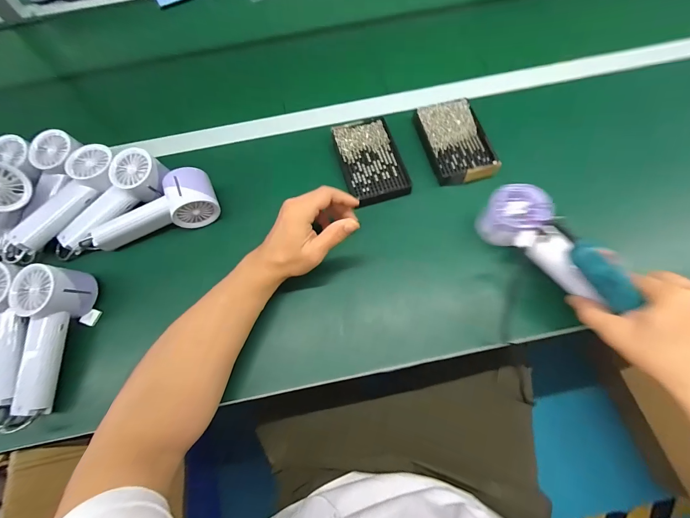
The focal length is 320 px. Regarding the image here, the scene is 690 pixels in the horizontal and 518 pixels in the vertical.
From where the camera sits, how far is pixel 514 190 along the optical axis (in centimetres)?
41.8

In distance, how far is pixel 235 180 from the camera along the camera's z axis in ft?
1.589

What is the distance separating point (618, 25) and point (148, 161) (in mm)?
1209

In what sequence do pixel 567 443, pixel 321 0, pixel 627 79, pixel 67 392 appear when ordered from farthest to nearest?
pixel 567 443
pixel 321 0
pixel 627 79
pixel 67 392

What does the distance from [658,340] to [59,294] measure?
0.651 metres

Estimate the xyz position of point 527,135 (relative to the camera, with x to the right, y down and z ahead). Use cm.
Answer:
(38.3, -26.1, 67.1)

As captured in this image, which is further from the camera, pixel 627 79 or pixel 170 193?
pixel 627 79

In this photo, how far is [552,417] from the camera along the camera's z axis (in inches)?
41.77

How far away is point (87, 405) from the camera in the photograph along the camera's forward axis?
1.353 feet

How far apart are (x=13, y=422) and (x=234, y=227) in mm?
349

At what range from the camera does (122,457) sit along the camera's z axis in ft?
1.015

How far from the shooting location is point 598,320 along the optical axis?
354mm

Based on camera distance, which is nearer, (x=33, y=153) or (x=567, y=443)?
(x=33, y=153)

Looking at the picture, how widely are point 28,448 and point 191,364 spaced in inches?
9.61

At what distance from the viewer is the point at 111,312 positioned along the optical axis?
17.58 inches

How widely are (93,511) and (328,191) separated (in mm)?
359

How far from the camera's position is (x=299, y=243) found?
362mm

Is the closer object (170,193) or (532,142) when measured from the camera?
(170,193)

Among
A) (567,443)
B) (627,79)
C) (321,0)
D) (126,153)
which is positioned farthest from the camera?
(567,443)

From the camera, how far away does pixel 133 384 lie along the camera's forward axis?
330mm

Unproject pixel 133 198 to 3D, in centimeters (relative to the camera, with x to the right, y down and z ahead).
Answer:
(-30.2, -8.7, 45.3)

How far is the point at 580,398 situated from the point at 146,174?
1.319m

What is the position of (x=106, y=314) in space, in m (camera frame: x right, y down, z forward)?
(-0.329, 0.076, 0.439)
